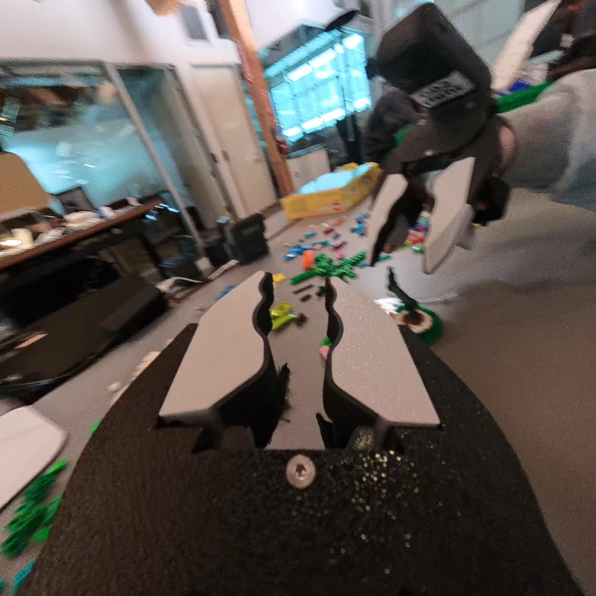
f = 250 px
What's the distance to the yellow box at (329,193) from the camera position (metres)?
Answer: Roughly 0.625 metres.
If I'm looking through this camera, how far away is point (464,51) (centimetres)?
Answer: Around 18.2 centimetres.
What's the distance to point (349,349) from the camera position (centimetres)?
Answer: Its depth is about 8.3 centimetres.
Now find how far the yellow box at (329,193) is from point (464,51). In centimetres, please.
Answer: 45.3 centimetres
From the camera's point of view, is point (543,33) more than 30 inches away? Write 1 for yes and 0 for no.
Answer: 1
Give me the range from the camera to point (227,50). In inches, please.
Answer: Approximately 166.4 inches.
